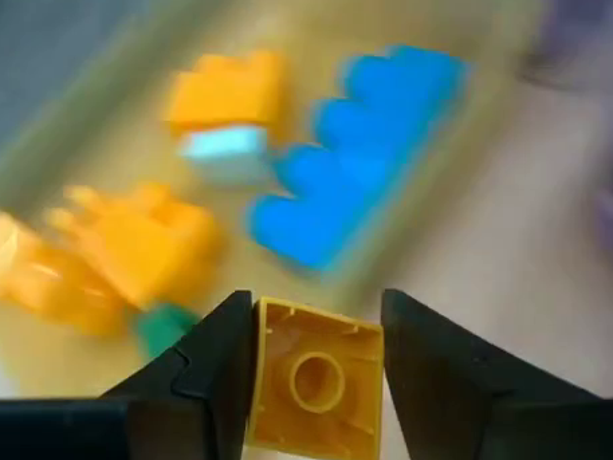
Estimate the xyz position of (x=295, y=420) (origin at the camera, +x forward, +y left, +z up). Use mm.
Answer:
(93, 2, -41)

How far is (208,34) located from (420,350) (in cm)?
25.5

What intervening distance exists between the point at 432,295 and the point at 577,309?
0.189 feet

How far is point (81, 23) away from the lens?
194.3 cm

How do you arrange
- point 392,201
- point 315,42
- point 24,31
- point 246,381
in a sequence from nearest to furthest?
point 246,381 < point 392,201 < point 315,42 < point 24,31

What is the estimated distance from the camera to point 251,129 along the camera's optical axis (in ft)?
0.739

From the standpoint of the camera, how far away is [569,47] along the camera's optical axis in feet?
0.755

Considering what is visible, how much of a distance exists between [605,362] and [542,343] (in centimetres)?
2.2

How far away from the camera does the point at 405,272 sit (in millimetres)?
210

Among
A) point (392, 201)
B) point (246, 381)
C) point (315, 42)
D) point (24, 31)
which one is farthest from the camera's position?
point (24, 31)

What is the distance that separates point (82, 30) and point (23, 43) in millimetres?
342

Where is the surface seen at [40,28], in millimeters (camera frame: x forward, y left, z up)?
(2014, 1279, 969)

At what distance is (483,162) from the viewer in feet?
0.743

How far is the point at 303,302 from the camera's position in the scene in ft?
0.699

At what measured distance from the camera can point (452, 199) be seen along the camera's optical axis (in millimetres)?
221

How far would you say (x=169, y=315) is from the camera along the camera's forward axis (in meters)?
0.189

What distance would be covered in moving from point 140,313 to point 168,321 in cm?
2.7

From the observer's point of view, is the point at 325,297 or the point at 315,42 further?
the point at 315,42

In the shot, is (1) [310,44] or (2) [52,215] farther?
(1) [310,44]

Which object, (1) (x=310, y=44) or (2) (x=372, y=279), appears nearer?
(2) (x=372, y=279)

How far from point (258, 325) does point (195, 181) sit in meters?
0.179

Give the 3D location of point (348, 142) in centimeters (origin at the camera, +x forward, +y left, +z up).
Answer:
(20.9, -1.9, 4.1)

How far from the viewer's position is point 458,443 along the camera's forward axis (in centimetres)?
6.8
